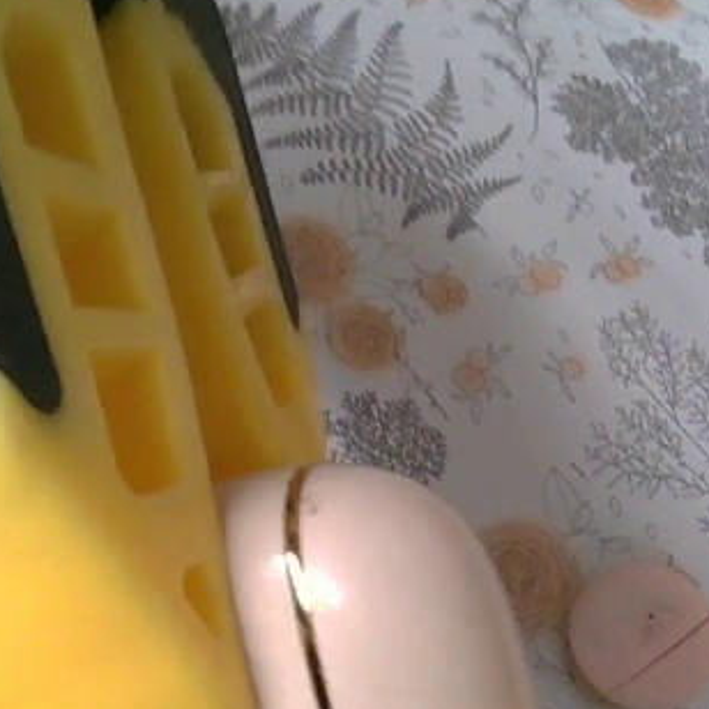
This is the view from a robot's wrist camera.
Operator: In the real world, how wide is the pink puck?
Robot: roughly 4.8 centimetres
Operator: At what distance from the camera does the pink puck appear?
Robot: roughly 29.0 centimetres
